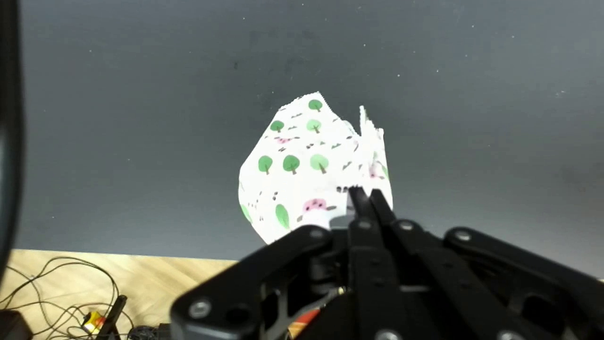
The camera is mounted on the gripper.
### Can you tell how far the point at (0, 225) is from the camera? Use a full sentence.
The distance between the lens and the point at (0, 225) is 54.5 cm.

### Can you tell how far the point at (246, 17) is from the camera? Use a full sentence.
The distance between the lens and the point at (246, 17) is 38.1 cm.

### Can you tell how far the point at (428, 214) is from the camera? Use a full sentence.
The distance between the lens and the point at (428, 214) is 54.0 cm.

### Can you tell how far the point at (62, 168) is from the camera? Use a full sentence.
The distance between the lens and the point at (62, 168) is 48.9 cm.

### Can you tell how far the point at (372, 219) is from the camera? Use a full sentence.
The distance between the lens and the point at (372, 219) is 13.7 cm.

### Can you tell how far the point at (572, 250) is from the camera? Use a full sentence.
The distance between the lens and the point at (572, 250) is 59.1 cm.

